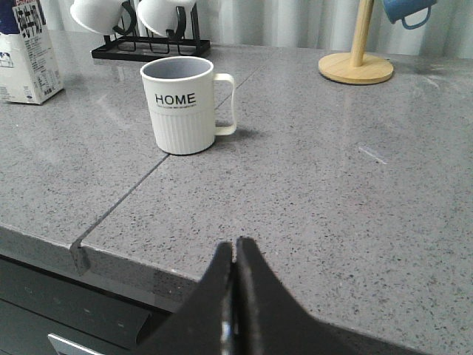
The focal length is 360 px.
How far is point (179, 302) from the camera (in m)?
0.313
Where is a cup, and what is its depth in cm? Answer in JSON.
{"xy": [178, 83], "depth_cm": 38.5}
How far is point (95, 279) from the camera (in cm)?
35.1
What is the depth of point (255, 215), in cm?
34.6
